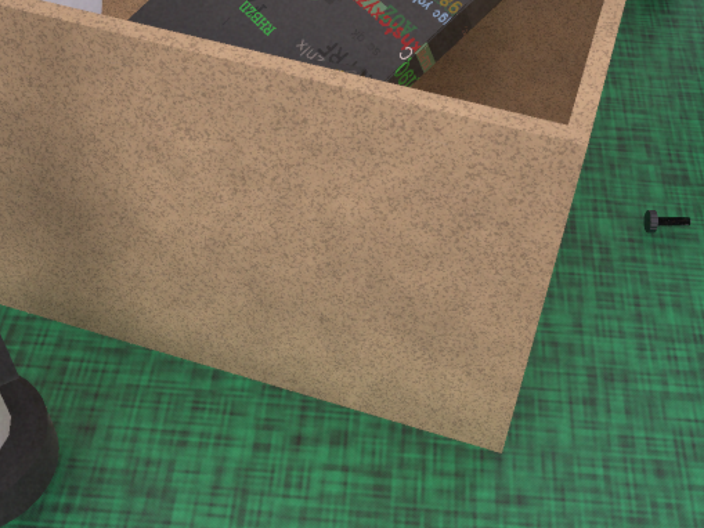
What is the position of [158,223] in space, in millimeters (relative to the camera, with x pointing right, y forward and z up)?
(-91, 463, 19)

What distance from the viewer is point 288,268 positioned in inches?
17.98

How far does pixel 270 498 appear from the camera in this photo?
0.496 meters

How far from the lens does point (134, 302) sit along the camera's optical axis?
0.522 m

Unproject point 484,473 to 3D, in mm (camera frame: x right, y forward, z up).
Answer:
(69, 507, -108)

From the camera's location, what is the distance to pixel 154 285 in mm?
504

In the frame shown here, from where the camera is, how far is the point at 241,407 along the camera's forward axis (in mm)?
530

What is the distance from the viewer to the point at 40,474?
48.3 cm

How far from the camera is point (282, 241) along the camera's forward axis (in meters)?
0.443

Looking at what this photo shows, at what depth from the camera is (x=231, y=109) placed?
15.42 inches

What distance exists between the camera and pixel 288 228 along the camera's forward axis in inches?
17.13

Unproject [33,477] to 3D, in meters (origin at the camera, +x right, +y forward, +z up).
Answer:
(-0.153, 0.477, -0.103)
